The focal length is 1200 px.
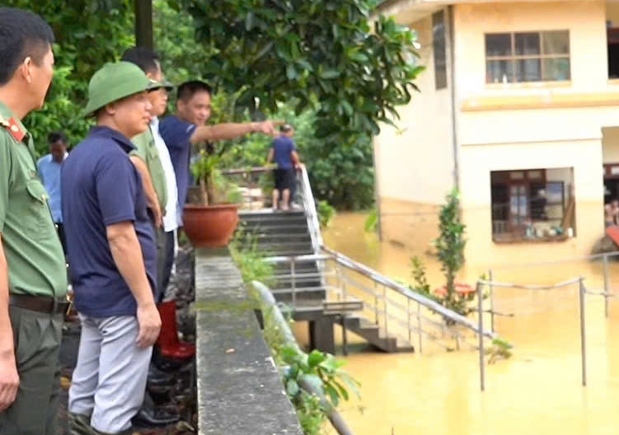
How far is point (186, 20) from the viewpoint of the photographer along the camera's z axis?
26.3 m

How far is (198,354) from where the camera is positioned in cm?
500

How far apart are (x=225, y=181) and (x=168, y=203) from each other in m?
14.6

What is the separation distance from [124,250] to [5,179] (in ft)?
3.11

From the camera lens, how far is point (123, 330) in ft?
14.6

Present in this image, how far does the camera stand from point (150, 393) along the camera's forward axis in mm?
6496

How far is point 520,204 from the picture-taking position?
29.4 m

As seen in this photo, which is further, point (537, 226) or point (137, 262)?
point (537, 226)

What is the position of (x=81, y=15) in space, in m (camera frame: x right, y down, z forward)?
(-1.43, -1.26, 7.52)

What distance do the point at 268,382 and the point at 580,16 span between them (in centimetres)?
2578

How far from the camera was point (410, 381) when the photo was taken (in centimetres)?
1871

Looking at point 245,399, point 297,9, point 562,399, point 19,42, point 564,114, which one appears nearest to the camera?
point 19,42

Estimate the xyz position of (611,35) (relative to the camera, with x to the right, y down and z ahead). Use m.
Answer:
(7.64, -4.59, 30.16)

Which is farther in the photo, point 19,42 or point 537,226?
point 537,226

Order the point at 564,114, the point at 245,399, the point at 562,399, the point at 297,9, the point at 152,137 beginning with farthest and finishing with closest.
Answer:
the point at 564,114
the point at 562,399
the point at 297,9
the point at 152,137
the point at 245,399

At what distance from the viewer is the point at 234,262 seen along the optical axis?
8.49 meters

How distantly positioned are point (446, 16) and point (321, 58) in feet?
71.2

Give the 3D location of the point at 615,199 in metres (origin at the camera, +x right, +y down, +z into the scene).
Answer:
(7.76, -0.45, 30.33)

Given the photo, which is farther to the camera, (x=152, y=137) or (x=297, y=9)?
(x=297, y=9)

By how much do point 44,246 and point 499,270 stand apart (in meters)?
25.1

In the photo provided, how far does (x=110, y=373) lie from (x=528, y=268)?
80.6ft

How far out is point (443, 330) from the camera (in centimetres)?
2146

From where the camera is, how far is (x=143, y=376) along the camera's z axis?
456 centimetres
